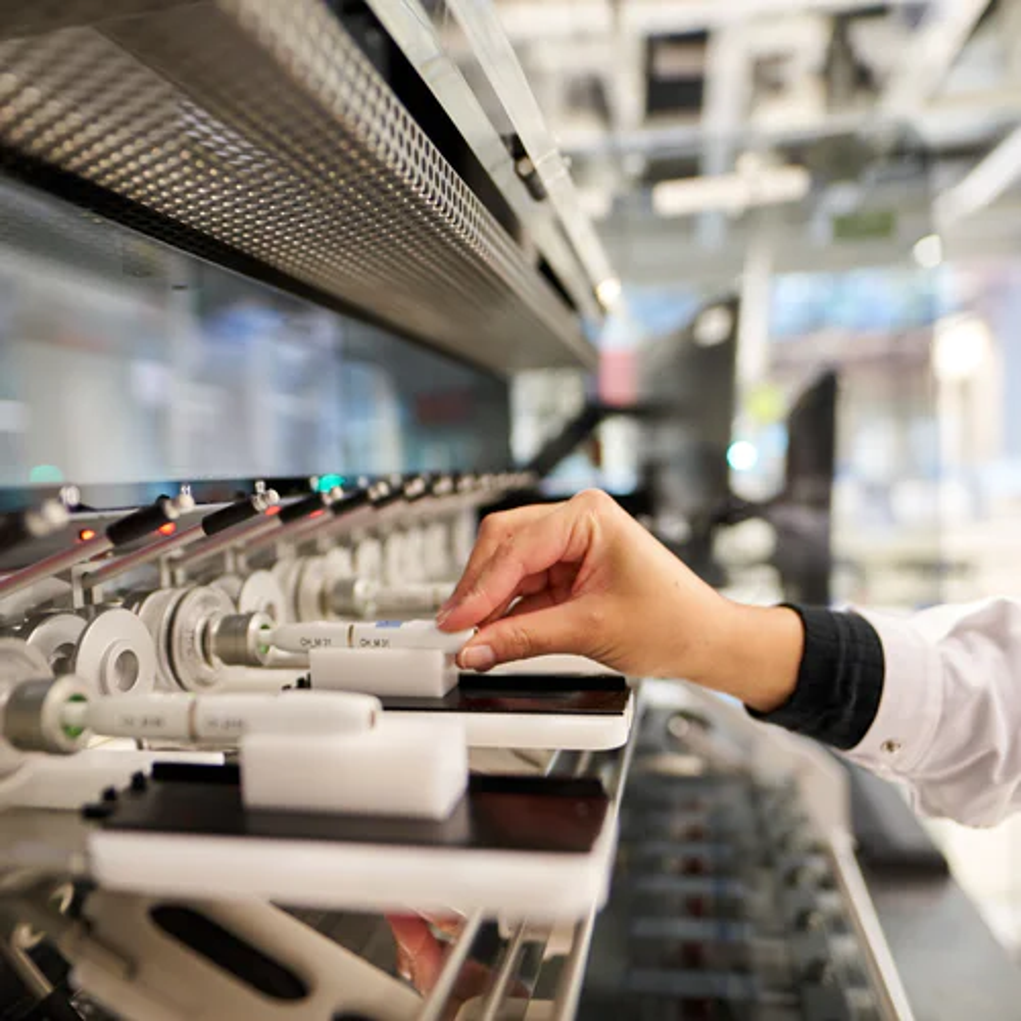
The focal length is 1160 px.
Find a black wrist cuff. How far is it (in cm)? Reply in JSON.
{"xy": [834, 678], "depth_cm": 67.3}
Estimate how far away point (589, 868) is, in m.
0.349
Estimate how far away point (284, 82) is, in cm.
43.3
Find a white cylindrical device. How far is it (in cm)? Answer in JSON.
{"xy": [223, 713], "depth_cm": 40.9}
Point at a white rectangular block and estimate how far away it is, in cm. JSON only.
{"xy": [358, 770], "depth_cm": 37.9}
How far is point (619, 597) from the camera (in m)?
0.580
